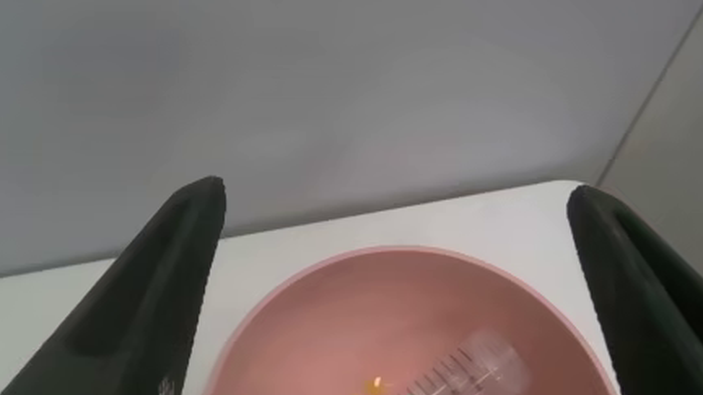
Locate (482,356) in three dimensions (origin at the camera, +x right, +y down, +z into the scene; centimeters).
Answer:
(5.9, 7.2, 23.4)

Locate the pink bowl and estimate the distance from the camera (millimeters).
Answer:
(256, 350), 204 millimeters

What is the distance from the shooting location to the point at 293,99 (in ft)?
0.811

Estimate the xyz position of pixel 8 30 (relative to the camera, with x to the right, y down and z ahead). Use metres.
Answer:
(-0.124, -0.060, 0.192)

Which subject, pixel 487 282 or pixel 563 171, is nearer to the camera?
pixel 487 282

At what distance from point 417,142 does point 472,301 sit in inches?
3.90

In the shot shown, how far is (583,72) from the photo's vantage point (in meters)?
0.278

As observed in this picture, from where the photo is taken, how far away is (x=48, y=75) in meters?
0.209

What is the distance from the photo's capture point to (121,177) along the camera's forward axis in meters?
0.260

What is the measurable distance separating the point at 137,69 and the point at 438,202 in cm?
18.8

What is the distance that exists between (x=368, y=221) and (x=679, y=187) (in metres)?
0.252

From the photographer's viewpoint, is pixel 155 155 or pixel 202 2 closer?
pixel 202 2

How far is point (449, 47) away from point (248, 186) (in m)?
0.125

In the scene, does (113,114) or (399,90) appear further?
(399,90)

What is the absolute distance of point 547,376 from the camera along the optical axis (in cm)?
20.9

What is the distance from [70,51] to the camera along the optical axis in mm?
203

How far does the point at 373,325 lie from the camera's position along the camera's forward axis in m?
0.241

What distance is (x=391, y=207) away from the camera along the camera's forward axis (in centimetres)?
33.0
